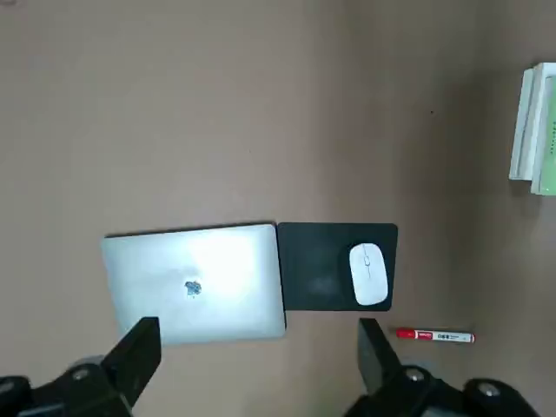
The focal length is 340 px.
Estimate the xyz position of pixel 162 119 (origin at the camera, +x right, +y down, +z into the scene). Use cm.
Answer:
(-19.2, -15.4, 55.0)

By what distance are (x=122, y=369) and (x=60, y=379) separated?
0.057ft

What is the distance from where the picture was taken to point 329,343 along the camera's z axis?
24.66 inches

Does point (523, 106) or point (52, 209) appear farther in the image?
point (52, 209)

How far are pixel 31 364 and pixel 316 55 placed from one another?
0.769m

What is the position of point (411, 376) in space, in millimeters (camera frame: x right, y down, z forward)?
(37, 46, 94)

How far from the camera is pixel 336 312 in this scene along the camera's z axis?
614 mm

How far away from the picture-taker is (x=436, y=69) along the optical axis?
530mm

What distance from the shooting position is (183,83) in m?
0.538

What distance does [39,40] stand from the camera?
0.527 metres

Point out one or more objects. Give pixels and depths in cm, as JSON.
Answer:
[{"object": "laptop", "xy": [195, 282], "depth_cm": 59.7}]

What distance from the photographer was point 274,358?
24.97 inches

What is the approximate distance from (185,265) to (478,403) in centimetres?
55.0

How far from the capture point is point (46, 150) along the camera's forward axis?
56.2cm

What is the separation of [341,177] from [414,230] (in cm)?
15.9

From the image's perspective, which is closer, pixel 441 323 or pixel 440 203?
pixel 440 203

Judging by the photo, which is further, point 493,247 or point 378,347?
point 493,247

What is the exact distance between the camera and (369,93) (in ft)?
1.767
